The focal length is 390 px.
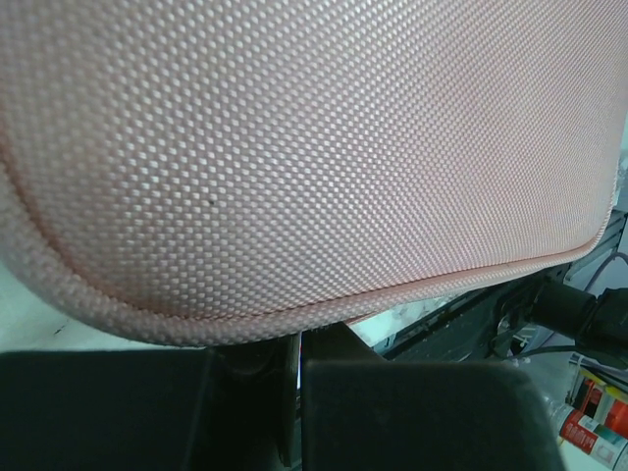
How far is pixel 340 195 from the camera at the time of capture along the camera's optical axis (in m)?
0.081

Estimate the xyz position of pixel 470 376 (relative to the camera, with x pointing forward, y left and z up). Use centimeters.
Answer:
(3.2, -1.3, -1.1)

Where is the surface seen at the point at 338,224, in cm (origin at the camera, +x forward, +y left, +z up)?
(8.3, -0.5, 0.3)

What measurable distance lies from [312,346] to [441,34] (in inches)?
2.93

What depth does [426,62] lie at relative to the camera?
85 mm

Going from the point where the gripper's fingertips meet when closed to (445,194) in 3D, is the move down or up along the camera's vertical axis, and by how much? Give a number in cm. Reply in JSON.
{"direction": "up", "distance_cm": 3.0}

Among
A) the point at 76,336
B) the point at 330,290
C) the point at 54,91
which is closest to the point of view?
the point at 54,91

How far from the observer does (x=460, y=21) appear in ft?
0.286

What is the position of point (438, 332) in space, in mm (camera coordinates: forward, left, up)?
(392, -124, -94)

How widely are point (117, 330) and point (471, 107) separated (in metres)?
0.094

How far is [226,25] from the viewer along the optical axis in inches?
2.61

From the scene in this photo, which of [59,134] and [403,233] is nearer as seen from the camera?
[59,134]

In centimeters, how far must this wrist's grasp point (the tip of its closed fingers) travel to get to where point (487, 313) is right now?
37.1

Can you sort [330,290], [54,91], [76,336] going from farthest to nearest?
[76,336] → [330,290] → [54,91]

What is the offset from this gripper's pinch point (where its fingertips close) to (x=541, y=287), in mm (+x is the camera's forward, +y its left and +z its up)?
(349, -300, -44)

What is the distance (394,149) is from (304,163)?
0.073ft

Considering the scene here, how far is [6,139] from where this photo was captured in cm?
6.2

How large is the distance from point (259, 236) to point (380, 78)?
4.1cm

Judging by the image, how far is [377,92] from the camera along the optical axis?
0.081 meters

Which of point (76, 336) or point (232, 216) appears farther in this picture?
point (76, 336)

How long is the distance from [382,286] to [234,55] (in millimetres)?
59

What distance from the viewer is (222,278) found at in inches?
2.97

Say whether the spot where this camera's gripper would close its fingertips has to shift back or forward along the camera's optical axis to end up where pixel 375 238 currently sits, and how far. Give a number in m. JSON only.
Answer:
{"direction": "back", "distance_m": 0.061}

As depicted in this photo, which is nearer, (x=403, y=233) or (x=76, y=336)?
(x=403, y=233)

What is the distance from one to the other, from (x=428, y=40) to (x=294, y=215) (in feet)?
0.161

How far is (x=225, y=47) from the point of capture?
0.219 feet

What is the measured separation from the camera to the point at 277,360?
0.074 meters
